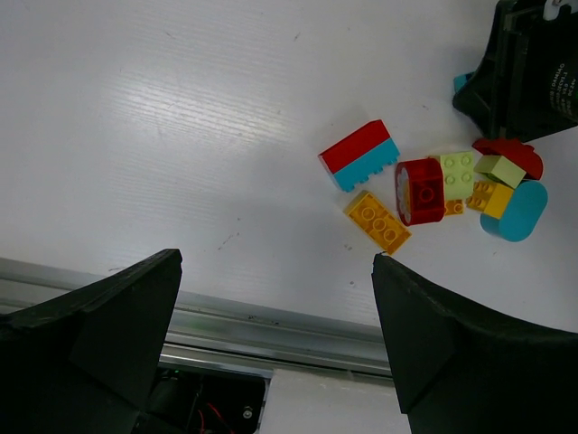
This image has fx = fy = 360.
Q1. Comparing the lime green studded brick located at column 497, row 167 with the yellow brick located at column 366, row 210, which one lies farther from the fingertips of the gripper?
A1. The lime green studded brick.

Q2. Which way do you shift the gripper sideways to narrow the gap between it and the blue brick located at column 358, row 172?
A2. Right.

